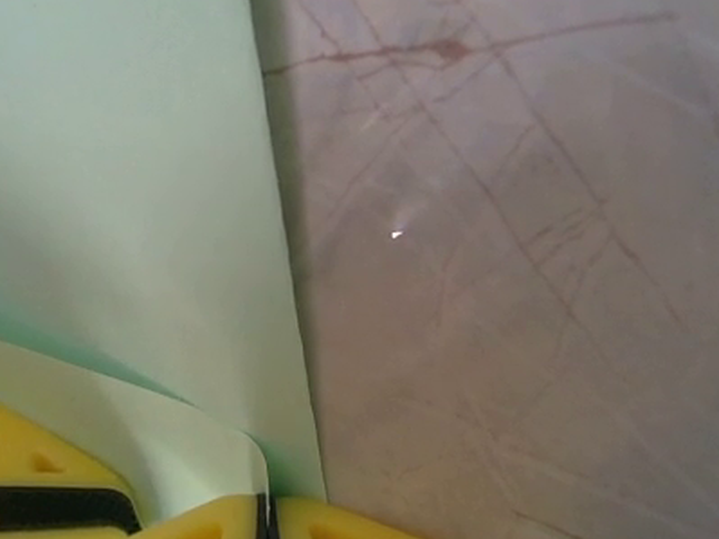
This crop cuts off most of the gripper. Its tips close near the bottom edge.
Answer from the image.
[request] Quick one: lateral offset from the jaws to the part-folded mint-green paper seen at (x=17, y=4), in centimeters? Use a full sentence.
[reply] The left/right gap between the gripper fingers and the part-folded mint-green paper seen at (x=17, y=4) measures 2.7 cm left.
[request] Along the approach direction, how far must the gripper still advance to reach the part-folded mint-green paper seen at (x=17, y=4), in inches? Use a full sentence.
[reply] In the pointing direction, the distance still to close between the jaws and the part-folded mint-green paper seen at (x=17, y=4) is 0.5 in.
